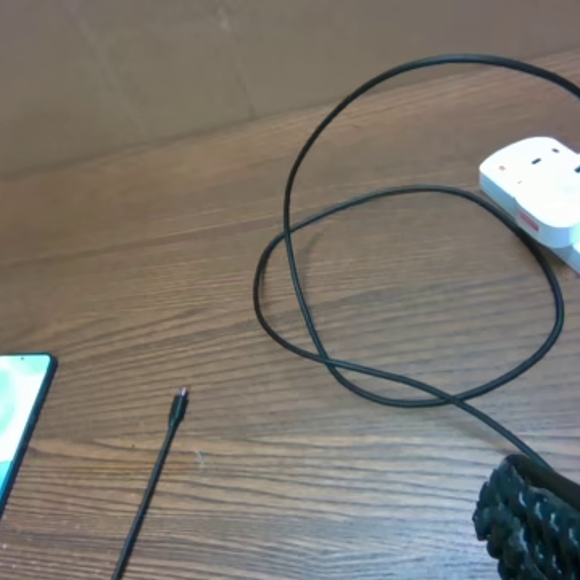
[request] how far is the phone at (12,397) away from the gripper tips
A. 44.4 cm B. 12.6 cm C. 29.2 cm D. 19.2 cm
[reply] A
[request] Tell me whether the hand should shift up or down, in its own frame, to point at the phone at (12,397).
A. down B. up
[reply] A
